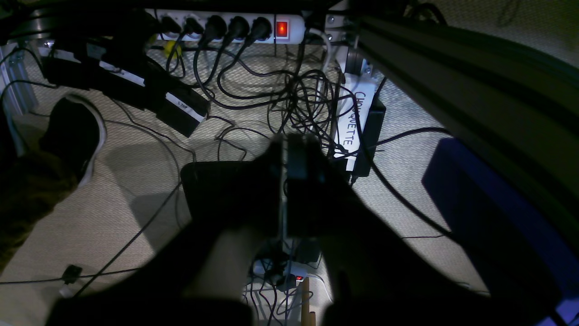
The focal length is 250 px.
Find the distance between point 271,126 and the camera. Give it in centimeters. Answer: 66.5
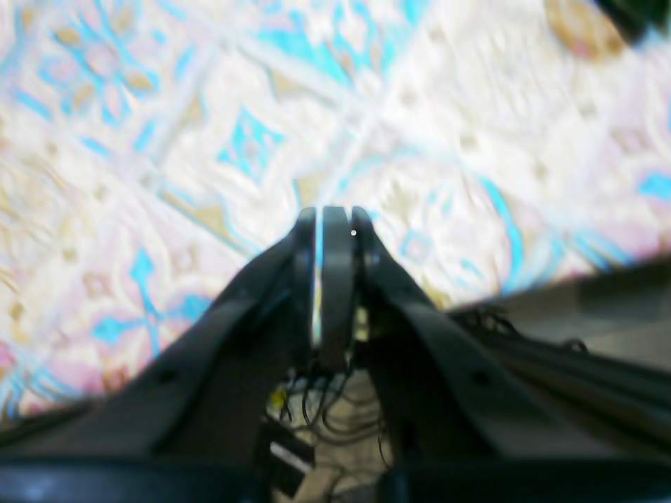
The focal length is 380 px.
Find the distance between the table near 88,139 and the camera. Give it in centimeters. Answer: 18.5
